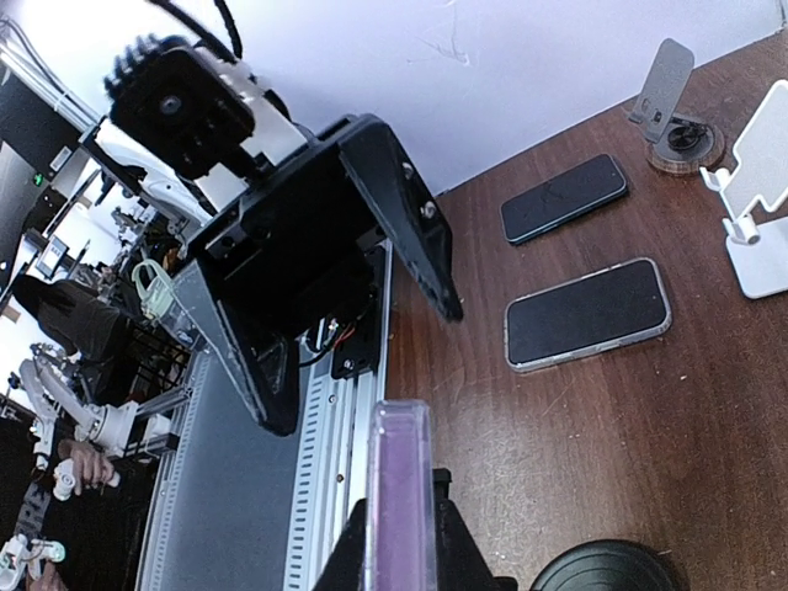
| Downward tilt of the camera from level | 38° |
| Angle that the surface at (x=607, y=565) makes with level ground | 3° |
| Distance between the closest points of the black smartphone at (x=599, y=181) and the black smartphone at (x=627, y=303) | 8.0 cm |
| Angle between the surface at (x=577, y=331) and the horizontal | 2° |
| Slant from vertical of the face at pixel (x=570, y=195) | 88° |
